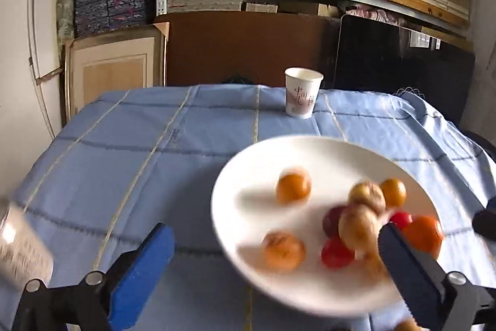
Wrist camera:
<question>In the camera image, which way should you not move to go from the white paper cup toward the orange at pixel (425, 236), right or left? Return JSON.</question>
<answer>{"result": "left"}</answer>
<question>For which would a laser rangefinder at the camera measure a longer light flight time: the orange at pixel (425, 236) or the white paper cup? Return JSON.</question>
<answer>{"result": "the white paper cup"}</answer>
<question>The arm must reach the white paper cup, starting from the orange at pixel (425, 236); which direction across the image is that, right or left? Return JSON.</question>
<answer>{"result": "left"}</answer>
<question>At a constant speed, which of the orange at pixel (425, 236) or the white paper cup would the camera reach sooner if heading straight for it? Return JSON.</question>
<answer>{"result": "the orange"}</answer>
